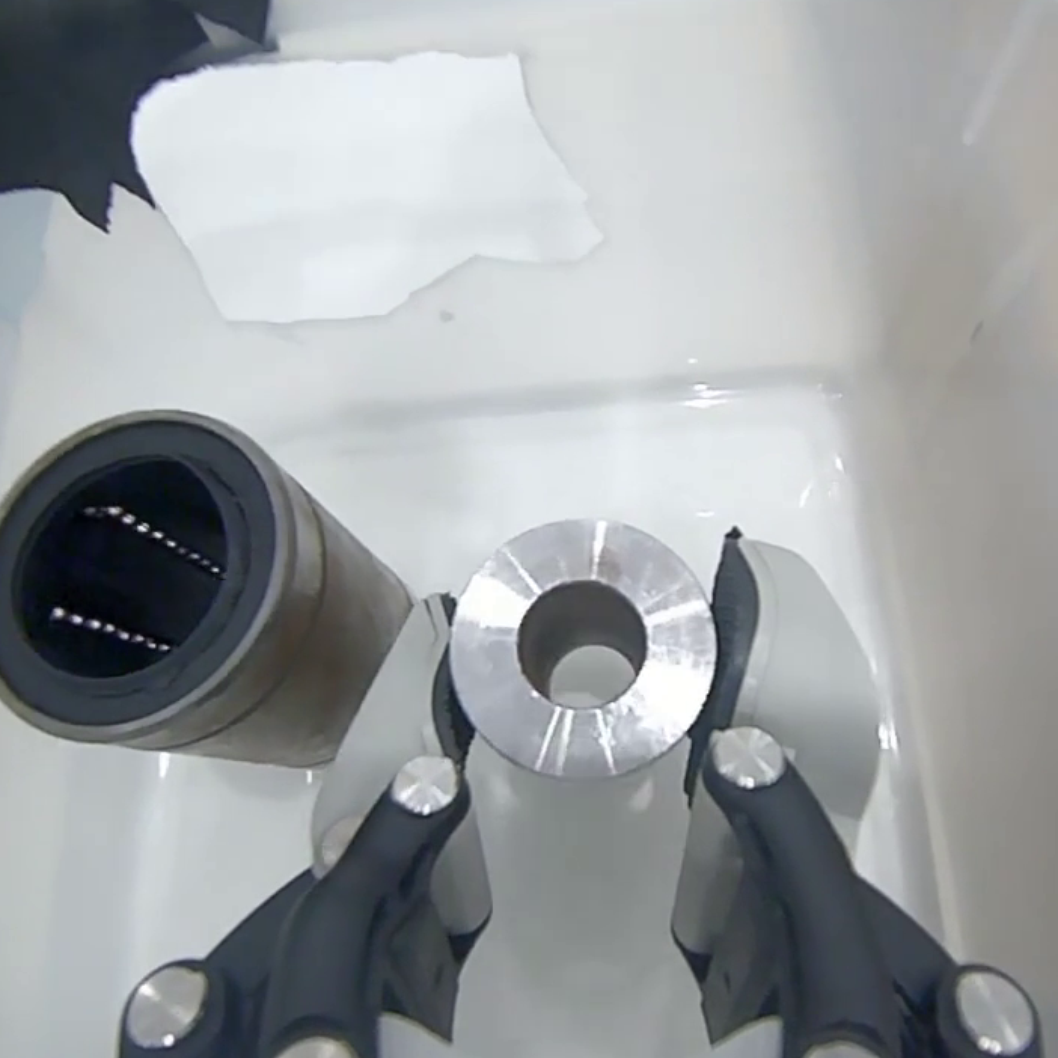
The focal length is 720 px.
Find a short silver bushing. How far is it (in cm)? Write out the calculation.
Pixel: (638, 588)
Opposite edges: (449, 638), (715, 660)
Span in pixels = √((715 − 449)² + (660 − 638)²) = 267 px
Actual span ≈ 3.9 cm
Distance from the camera = focal length × actual span / span in pixels = 720 × 3.9 / 267 = 10.5 cm
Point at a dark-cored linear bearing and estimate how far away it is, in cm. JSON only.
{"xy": [139, 588], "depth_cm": 13.1}
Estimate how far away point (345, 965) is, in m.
0.068
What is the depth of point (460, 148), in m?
0.117
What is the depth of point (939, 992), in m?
0.069
